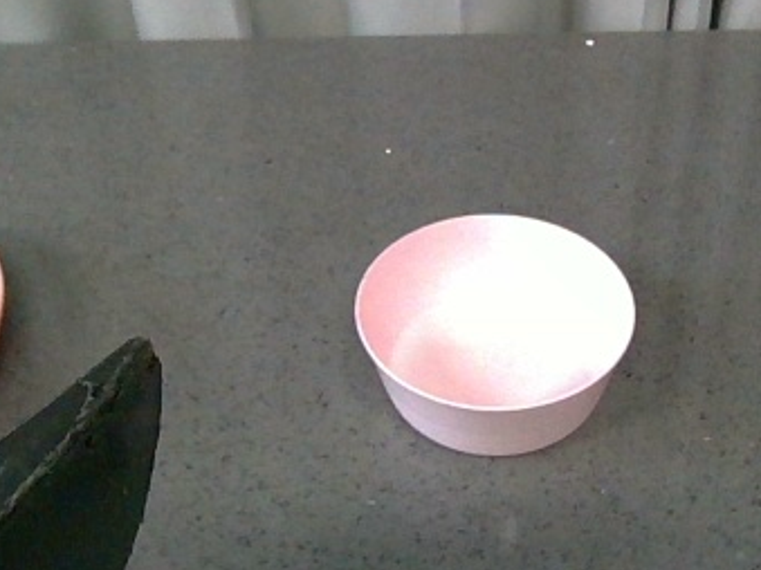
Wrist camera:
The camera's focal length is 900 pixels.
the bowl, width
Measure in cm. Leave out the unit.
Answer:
11.8
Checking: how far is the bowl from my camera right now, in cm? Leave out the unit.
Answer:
43.1
